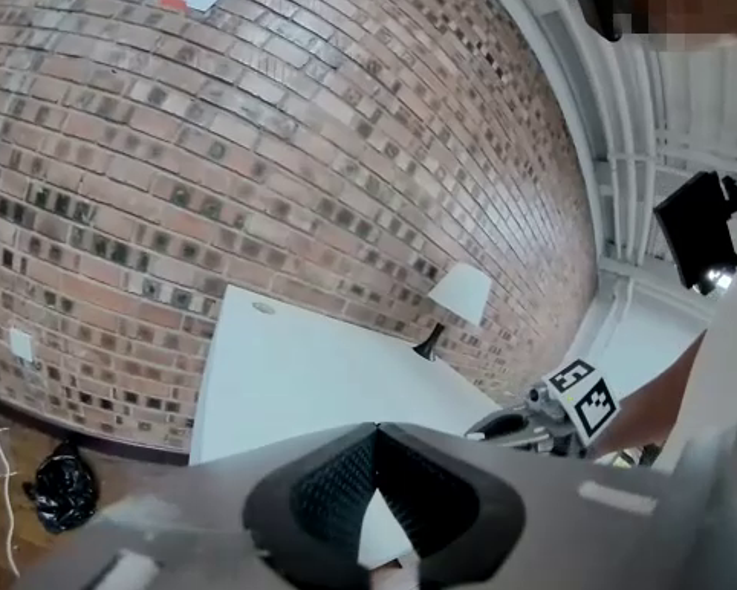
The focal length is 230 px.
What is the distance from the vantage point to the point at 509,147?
0.832 metres

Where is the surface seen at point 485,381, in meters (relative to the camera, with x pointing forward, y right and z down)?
(1.459, 0.822, 0.601)

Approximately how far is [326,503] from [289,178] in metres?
0.618

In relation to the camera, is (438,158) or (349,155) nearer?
(349,155)

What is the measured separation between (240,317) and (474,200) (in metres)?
0.890

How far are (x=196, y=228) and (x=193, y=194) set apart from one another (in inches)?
3.09

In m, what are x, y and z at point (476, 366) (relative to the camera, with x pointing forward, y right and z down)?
(1.304, 0.661, 0.432)

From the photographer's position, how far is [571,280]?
5.681 ft

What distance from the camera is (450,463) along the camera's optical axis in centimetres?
6.5

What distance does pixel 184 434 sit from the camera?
0.587m

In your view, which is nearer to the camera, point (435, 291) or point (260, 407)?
point (260, 407)

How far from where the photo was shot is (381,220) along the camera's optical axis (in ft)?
2.251

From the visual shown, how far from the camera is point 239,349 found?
321 millimetres

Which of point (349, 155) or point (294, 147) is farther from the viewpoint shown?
point (349, 155)

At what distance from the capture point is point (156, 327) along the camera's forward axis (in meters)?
0.475

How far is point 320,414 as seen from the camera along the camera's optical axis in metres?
0.278

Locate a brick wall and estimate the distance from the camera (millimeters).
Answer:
(256, 167), 483 millimeters

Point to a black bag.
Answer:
(60,489)

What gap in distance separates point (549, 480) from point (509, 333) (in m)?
1.611
